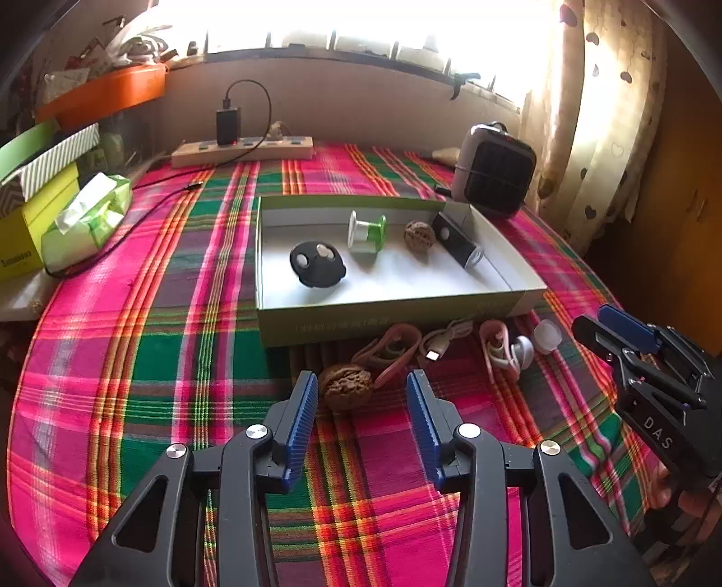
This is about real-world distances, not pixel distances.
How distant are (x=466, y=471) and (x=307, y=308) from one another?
0.380ft

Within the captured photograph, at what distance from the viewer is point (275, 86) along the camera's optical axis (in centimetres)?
42.2

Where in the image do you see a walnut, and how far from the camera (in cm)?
[345,386], 13.6 cm

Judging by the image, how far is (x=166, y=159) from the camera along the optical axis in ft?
1.280

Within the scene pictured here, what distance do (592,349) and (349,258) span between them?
0.664 ft

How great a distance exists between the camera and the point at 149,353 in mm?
146

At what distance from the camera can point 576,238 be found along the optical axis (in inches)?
29.63

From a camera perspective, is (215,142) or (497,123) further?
(215,142)

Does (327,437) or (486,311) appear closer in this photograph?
(327,437)

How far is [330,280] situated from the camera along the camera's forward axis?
205 millimetres

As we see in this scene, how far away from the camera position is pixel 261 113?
45.6 centimetres

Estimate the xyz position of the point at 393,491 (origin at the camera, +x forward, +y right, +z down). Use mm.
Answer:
(122, 18, 97)

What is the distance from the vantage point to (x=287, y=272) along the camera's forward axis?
0.705 ft

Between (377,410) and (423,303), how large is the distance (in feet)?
0.237

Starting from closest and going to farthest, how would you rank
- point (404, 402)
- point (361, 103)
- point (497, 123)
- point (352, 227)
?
point (404, 402) → point (352, 227) → point (497, 123) → point (361, 103)

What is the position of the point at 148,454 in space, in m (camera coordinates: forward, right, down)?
(0.105, -0.118, 0.083)

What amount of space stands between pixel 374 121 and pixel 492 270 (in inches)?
18.31

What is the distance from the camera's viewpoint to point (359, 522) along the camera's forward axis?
0.108 m
